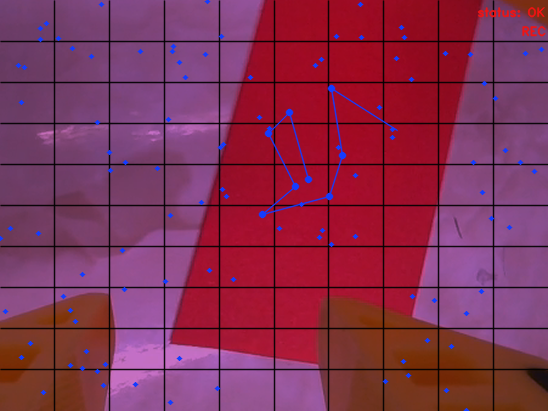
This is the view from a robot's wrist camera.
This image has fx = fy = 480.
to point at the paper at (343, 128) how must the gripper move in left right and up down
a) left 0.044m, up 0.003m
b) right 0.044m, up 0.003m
b)
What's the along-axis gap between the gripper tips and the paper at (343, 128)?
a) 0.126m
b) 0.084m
b)
